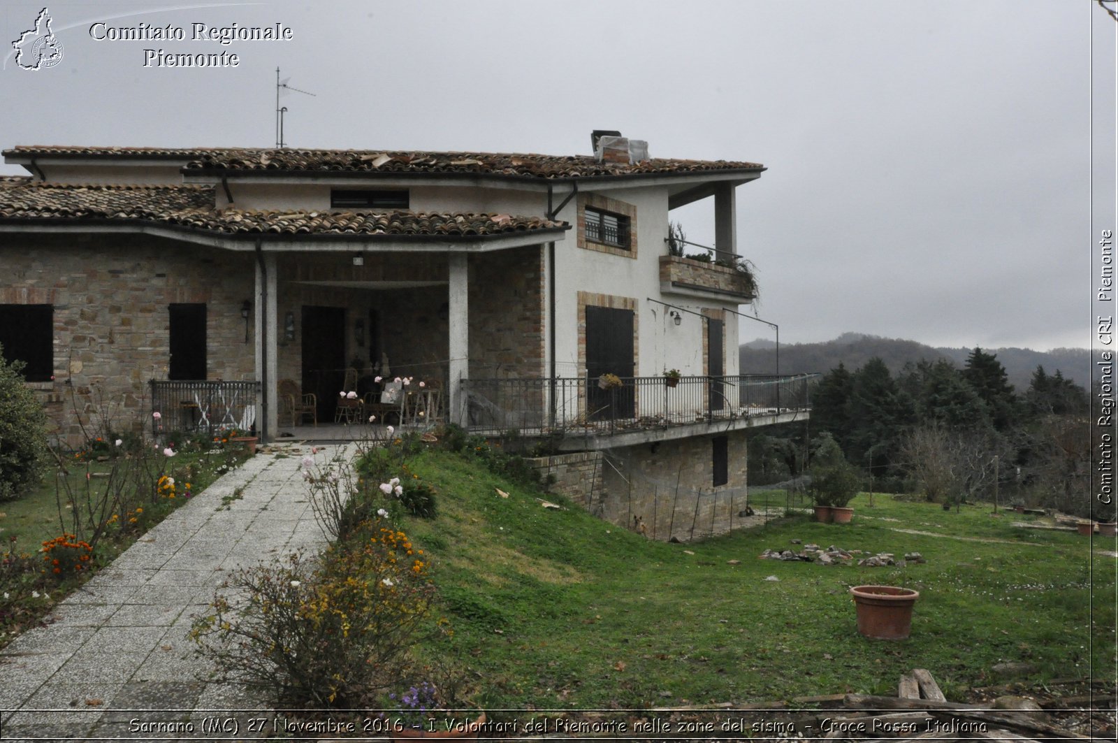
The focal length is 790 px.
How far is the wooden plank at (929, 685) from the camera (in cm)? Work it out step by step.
Edges: (916, 668), (936, 701)
Real size: about 26.7 cm
Apparent size = sqrt((936 - 916)^2 + (701 - 668)^2) = 39 px
Depth = focal length * real size / apparent size = 790 * 26.7 / 39 = 540.8 cm
